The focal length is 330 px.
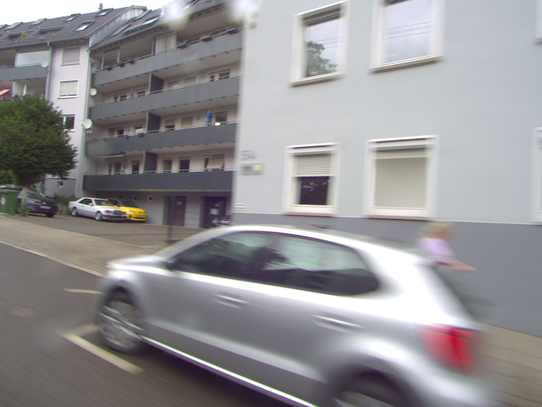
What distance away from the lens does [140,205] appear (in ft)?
83.6

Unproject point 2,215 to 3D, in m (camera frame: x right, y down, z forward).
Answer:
(-11.81, 0.50, 14.27)

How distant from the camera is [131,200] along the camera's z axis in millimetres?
26036

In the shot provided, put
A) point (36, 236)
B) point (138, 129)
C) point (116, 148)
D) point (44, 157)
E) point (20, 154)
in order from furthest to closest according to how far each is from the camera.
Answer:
point (138, 129), point (116, 148), point (44, 157), point (20, 154), point (36, 236)

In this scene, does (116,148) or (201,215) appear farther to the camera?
(116,148)

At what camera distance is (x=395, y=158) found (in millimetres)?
6741

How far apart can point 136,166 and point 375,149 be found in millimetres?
27440

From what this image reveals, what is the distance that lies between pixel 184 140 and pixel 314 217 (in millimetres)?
16629

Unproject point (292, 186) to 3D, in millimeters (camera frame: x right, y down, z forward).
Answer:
(502, -371, 7769)

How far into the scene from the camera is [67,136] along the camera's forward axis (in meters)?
23.9

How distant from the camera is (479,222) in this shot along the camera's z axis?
5832mm

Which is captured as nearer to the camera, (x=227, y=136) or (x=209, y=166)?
(x=227, y=136)

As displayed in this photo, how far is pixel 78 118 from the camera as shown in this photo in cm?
2713

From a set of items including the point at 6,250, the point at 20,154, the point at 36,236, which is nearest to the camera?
the point at 6,250

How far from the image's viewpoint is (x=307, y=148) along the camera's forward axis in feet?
24.9

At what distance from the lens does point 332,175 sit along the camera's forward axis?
7.31 m

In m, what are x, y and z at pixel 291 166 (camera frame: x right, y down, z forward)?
(0.46, -0.80, 7.70)

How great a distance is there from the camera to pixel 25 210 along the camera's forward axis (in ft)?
49.2

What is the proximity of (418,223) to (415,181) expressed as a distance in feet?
17.2

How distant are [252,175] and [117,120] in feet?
74.6

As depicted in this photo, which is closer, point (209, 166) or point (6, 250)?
point (6, 250)

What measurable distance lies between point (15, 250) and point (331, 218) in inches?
295

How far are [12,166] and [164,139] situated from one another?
30.5 ft
